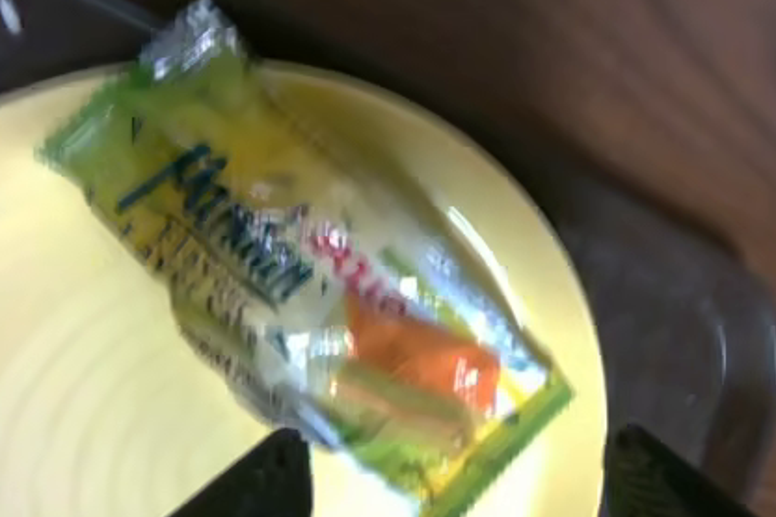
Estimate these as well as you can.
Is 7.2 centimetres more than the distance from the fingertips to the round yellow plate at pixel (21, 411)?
no
